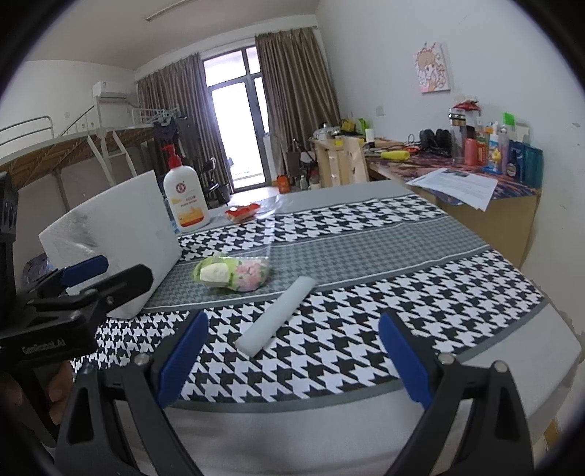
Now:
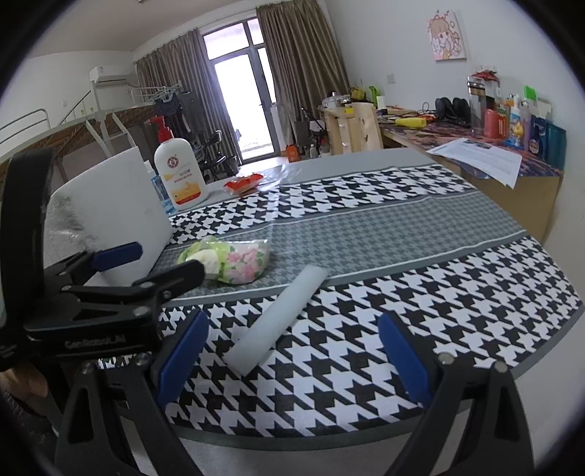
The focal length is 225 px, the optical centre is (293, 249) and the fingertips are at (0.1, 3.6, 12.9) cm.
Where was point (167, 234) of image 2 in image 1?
[176, 252]
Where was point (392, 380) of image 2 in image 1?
[367, 356]
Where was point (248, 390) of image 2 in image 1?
[255, 368]
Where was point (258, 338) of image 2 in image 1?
[262, 329]
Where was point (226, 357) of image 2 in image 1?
[236, 344]
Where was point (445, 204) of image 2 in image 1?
[416, 228]
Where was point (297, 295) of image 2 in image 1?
[292, 299]
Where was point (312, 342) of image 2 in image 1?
[304, 330]
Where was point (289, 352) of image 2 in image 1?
[287, 338]
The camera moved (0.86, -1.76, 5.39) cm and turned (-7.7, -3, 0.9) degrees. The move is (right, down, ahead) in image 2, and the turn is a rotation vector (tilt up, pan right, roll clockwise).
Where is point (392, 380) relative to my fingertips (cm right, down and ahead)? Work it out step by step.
Match in image 1: (367, 356)
Lens distortion: too large to triangulate
Depth ~ 10.9 cm
Right of the camera ~ 6.0 cm
Down from the camera ~ 7.9 cm
From the fingertips = (right, down, depth) - fingertips = (6.0, 7.9, 10.9) - (0.1, 3.6, 12.9) = (5.9, 4.3, -2.0) cm
Between the fingers? no
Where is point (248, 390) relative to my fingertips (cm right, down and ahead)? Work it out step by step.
Match in image 1: (255, 368)
Lens distortion: too large to triangulate
Depth ~ 12.4 cm
Right of the camera ~ -2.9 cm
Down from the camera ~ 9.3 cm
From the fingertips = (right, down, depth) - fingertips = (-2.9, 9.3, 12.4) - (0.1, 3.6, 12.9) = (-3.0, 5.7, -0.5) cm
Between the fingers? no
